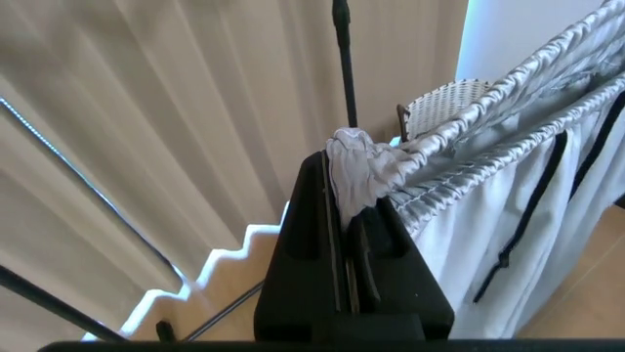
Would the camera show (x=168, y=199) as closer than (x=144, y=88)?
No

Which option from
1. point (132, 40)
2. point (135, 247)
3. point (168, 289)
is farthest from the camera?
point (168, 289)

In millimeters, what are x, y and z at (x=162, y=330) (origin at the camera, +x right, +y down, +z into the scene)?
(-470, 509, 1039)

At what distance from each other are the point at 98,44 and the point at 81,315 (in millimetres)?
537

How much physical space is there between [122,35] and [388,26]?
765 mm

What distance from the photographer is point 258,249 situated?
1216 mm

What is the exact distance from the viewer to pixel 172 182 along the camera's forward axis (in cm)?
90.1

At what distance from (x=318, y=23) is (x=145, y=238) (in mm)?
781

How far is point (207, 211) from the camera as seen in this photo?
3.308 feet

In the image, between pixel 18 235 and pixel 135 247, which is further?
pixel 135 247

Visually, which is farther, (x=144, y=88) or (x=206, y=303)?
(x=206, y=303)

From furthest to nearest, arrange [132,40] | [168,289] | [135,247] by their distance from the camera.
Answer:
[168,289] → [135,247] → [132,40]

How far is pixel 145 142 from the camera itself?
790 mm

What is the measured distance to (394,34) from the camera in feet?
3.467

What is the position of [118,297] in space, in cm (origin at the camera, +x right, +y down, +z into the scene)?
(-61.3, 40.0, 103.8)

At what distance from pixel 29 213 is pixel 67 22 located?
47.3cm

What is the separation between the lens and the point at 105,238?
0.885 m

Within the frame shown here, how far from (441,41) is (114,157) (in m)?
1.168

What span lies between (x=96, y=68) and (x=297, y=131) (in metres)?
0.566

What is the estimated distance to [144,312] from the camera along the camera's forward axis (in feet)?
3.659

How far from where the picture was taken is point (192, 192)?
0.937 meters

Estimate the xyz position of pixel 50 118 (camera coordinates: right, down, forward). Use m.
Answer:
(-0.518, -0.114, 0.645)

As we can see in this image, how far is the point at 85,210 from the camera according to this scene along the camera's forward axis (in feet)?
2.611
